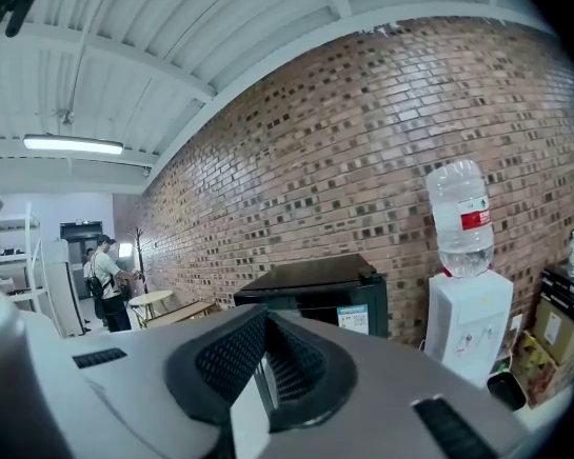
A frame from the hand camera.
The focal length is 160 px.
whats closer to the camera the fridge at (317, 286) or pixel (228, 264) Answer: The fridge at (317, 286) is closest.
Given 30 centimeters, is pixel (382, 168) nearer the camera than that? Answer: no
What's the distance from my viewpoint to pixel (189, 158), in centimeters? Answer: About 148.0 centimeters.
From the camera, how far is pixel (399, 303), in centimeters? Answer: I'd say 75.7 centimeters.
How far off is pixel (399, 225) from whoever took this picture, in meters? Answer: Roughly 0.749 meters.
